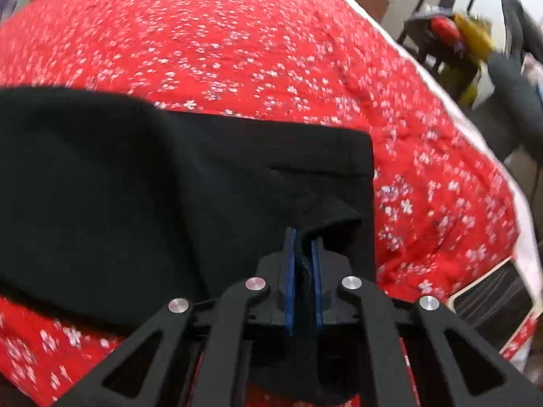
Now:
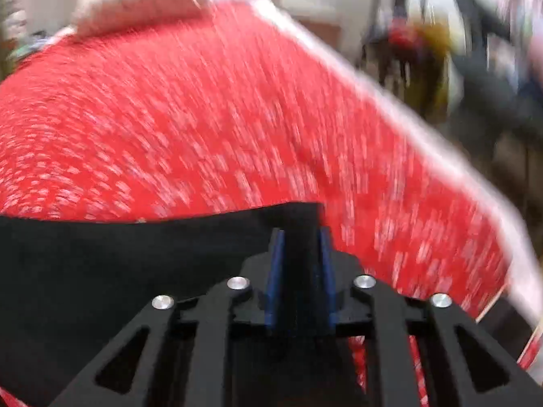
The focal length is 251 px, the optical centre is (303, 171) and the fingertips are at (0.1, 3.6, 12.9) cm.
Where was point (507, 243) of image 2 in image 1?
[518, 217]
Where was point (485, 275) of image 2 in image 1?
[498, 233]
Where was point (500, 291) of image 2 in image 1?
[508, 258]
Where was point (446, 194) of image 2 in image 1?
[472, 151]
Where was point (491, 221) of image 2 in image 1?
[509, 188]
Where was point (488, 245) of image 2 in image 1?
[505, 206]
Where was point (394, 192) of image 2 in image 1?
[429, 134]
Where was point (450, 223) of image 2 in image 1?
[473, 175]
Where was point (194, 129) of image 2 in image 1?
[249, 45]
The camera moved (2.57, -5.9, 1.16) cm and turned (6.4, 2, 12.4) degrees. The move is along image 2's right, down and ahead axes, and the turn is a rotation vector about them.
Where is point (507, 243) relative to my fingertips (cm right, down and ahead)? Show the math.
Same point in image 1: (518, 217)
Lens distortion: too large to triangulate
Depth by eye ≈ 19.6 cm
Right of the camera ≈ 22.2 cm
Down from the camera ≈ 7.8 cm
Offset = (right, down, depth) − fingertips = (22.2, 7.8, 19.6) − (0.1, 3.6, 12.9) = (22.1, 4.2, 6.7) cm
Between the fingers? no
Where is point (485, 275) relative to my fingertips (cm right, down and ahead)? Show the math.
Same point in image 1: (498, 233)
Lens distortion: too large to triangulate
Depth by eye ≈ 17.0 cm
Right of the camera ≈ 16.7 cm
Down from the camera ≈ 9.6 cm
Offset = (right, down, depth) − fingertips = (16.7, 9.6, 17.0) − (0.1, 3.6, 12.9) = (16.6, 6.0, 4.1) cm
Between the fingers? no
